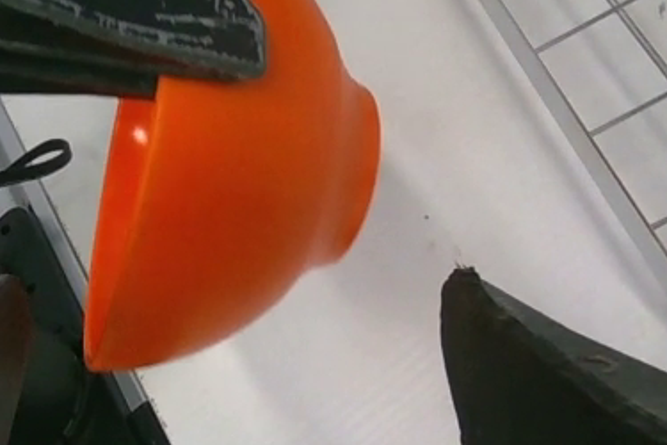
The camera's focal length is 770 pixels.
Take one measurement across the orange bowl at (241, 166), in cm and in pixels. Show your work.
Real span ~ 6.2 cm
Edges: (112, 128), (375, 173)
Span in pixels = sqrt((375 - 112)**2 + (173 - 128)**2) = 267 px
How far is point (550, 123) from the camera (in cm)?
31.6
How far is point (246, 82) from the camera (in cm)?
13.9
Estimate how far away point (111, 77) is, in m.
0.128
